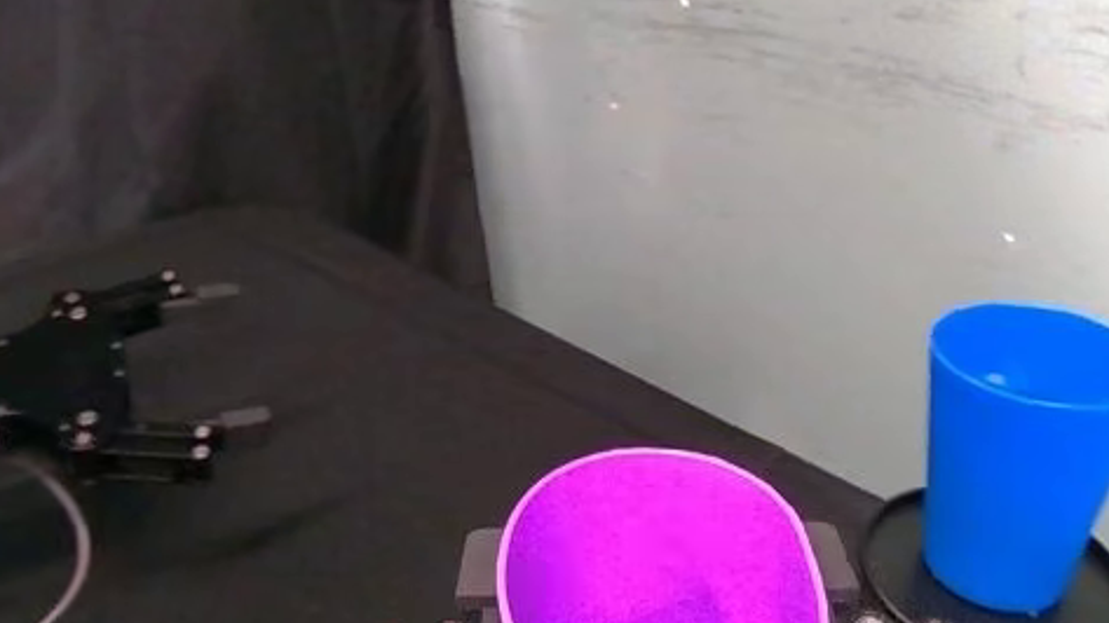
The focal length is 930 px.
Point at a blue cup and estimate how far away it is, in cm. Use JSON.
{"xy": [1014, 401], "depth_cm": 25.0}
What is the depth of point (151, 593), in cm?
42.1
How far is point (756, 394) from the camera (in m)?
0.939
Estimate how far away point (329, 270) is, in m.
0.746
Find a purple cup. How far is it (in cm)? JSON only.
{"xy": [664, 607], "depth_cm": 17.0}
